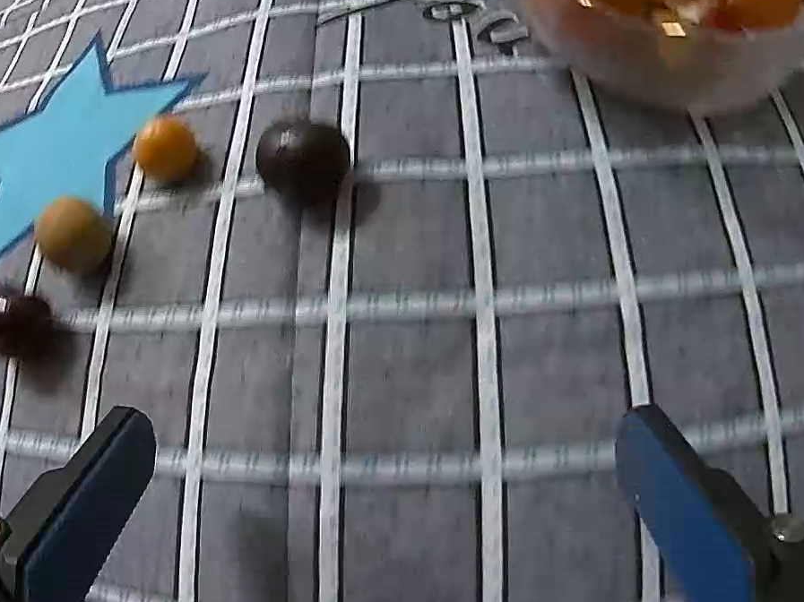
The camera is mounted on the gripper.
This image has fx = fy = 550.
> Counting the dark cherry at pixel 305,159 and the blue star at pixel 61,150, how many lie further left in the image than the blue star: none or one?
none
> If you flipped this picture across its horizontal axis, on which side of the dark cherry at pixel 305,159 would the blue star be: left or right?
left
